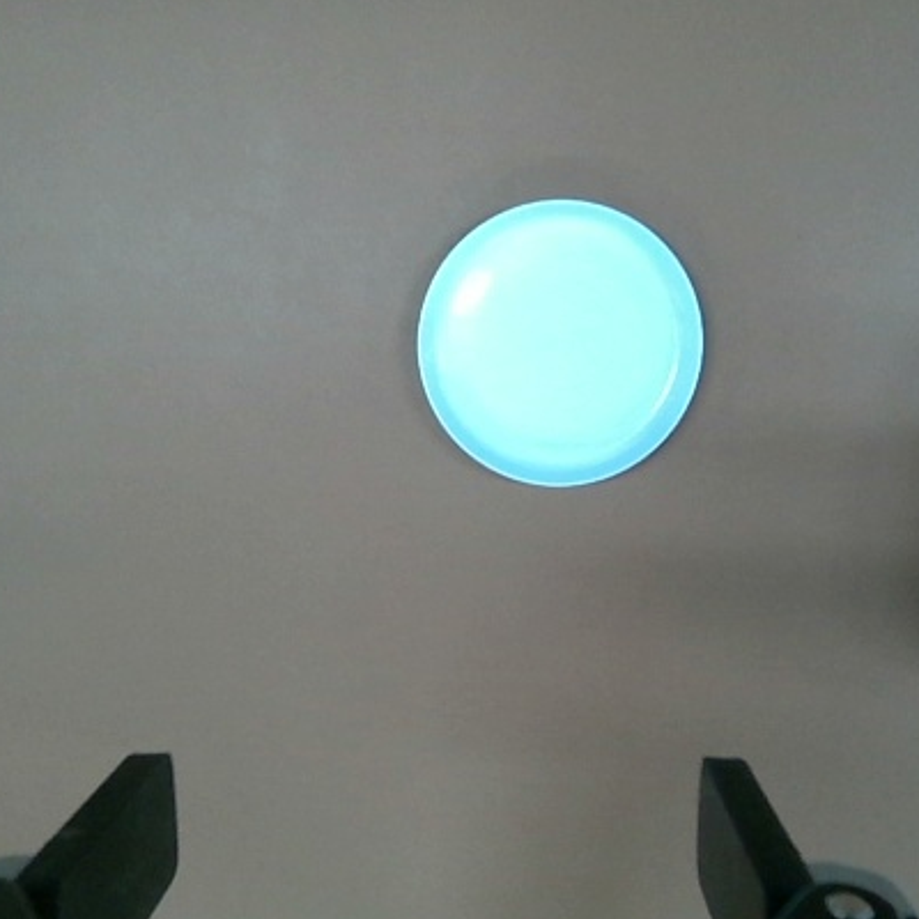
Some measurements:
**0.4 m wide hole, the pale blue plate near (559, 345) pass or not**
Yes.

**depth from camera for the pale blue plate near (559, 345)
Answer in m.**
0.593 m.

